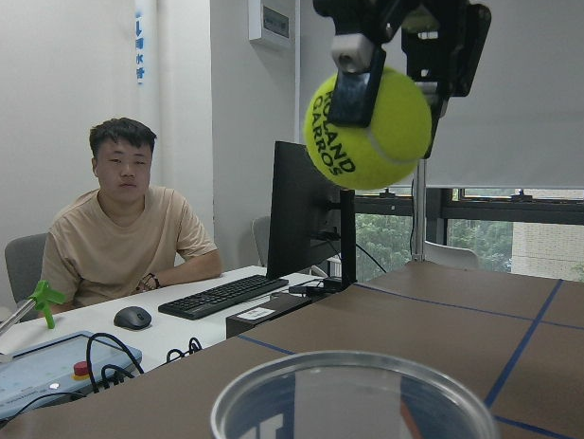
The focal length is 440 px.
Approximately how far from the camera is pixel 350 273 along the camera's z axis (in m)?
1.199

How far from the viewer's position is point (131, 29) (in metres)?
2.582

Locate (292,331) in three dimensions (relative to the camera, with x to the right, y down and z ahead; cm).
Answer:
(0.2, 19.6, 77.0)

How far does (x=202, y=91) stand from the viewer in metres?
2.377

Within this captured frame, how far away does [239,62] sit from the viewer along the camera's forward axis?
2.507 m

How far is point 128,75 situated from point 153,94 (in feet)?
0.954

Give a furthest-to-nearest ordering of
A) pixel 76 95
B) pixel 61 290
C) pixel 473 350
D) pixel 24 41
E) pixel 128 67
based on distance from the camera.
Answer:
pixel 128 67, pixel 76 95, pixel 24 41, pixel 61 290, pixel 473 350

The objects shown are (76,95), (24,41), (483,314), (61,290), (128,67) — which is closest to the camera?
(483,314)

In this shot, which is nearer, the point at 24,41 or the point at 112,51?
the point at 24,41

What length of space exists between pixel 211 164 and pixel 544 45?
5.754ft

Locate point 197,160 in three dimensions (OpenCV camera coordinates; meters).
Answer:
(-0.521, -0.324, 2.426)

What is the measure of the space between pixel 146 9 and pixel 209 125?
71.7 centimetres

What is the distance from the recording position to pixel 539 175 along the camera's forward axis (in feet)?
7.057

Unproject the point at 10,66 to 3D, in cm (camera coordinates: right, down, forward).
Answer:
(-138.1, -75.0, 216.0)

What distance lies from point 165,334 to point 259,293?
0.391 meters

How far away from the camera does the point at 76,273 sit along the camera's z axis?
4.448 feet

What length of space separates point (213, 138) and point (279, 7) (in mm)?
983

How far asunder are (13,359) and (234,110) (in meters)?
1.885

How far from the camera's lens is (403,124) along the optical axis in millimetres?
212

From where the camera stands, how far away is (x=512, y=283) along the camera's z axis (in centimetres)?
109.8

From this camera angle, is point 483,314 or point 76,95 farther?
point 76,95

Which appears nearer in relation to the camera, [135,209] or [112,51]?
[135,209]

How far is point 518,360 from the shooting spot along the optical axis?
65.0 cm
